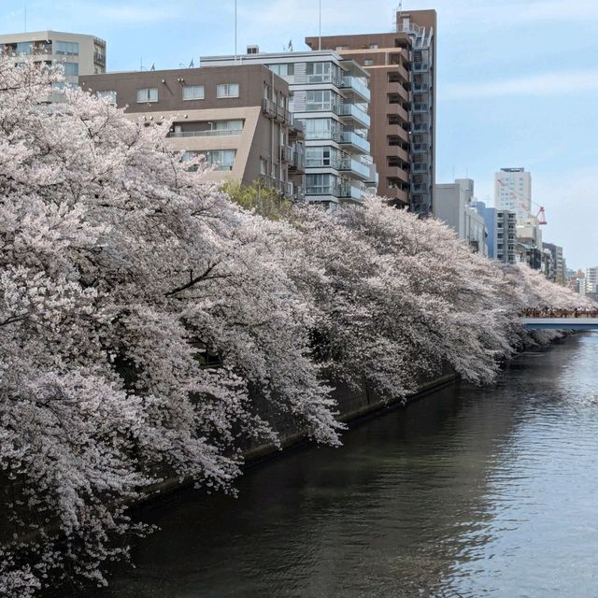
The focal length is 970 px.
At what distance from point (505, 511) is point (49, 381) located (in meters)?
17.3

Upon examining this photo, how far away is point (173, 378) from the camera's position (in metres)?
21.1

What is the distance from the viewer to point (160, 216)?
20875mm

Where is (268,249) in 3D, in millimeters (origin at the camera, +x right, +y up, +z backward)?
(-868, 1402, -27688)

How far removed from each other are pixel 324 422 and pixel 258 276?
5.33 metres

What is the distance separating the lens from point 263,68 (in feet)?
228

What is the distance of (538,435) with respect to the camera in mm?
41938

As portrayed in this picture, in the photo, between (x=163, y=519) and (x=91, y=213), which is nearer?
(x=91, y=213)

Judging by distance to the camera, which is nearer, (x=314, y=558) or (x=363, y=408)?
(x=314, y=558)

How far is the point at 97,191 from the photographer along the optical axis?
62.8 feet

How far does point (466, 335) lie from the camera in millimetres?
54750

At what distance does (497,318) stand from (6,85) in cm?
5511

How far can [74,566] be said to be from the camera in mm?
20828

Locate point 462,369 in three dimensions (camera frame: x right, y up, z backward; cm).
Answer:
(891, -385, -5291)

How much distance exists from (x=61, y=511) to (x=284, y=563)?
6363 mm

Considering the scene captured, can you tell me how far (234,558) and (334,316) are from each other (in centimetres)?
2006

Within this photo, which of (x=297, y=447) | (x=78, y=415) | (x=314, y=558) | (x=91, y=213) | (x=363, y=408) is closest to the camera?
(x=78, y=415)

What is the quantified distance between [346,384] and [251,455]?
12.1 metres

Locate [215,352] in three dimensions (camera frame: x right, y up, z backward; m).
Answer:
(-2.12, -1.36, -24.50)

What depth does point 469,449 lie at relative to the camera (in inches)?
1518

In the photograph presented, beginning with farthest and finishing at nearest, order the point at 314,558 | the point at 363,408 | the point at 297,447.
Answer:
the point at 363,408
the point at 297,447
the point at 314,558

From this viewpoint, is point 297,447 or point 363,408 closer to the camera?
point 297,447

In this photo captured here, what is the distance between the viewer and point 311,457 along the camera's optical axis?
3547 cm
